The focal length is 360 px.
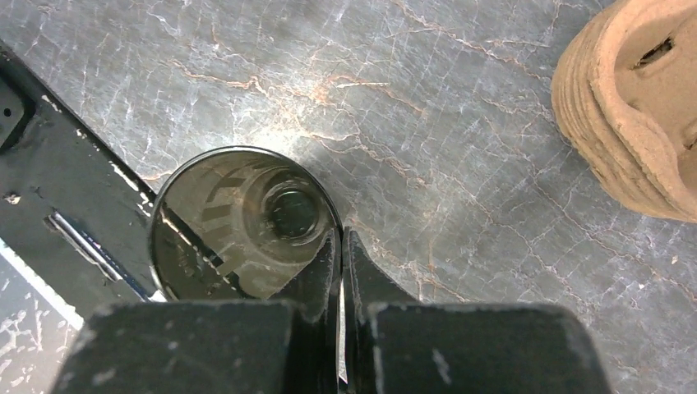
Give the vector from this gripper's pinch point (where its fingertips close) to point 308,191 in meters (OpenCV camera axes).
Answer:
(-0.024, -0.021, 0.092)

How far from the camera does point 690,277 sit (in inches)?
8.61

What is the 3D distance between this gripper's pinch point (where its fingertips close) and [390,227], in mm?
96

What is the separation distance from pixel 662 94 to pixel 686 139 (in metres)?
0.02

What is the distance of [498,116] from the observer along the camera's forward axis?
0.724ft

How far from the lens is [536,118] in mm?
218

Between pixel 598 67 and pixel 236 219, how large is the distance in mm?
188

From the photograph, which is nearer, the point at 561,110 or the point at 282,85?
the point at 561,110

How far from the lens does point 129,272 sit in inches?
10.71

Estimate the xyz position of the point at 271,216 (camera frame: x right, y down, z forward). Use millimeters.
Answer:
(-51, 12, 243)

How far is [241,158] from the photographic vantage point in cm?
17.0

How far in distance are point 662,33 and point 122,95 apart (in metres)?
0.31

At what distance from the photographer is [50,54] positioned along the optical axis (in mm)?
257

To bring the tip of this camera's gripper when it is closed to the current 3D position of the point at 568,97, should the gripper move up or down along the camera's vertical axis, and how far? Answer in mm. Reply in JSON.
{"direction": "up", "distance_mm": 62}

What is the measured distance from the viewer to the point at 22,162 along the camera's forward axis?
269 mm

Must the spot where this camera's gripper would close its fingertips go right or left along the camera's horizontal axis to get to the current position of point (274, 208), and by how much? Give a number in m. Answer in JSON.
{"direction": "left", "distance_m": 0.047}

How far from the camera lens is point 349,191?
0.24 meters

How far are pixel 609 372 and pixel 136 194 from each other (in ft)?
1.16

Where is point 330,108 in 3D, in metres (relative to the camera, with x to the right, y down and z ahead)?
(-0.011, -0.059, 0.234)

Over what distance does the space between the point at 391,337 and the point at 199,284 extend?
16.1 cm

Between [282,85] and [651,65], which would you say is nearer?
[651,65]

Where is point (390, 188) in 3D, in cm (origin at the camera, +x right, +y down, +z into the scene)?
(2.9, -0.7, 23.7)

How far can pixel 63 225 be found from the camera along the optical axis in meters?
0.27

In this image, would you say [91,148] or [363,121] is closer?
[363,121]

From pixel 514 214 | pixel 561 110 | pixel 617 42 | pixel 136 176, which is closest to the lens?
pixel 617 42

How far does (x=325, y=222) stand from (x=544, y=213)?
141mm

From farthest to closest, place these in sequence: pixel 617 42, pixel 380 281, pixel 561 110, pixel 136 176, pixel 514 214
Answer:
pixel 136 176
pixel 514 214
pixel 561 110
pixel 617 42
pixel 380 281
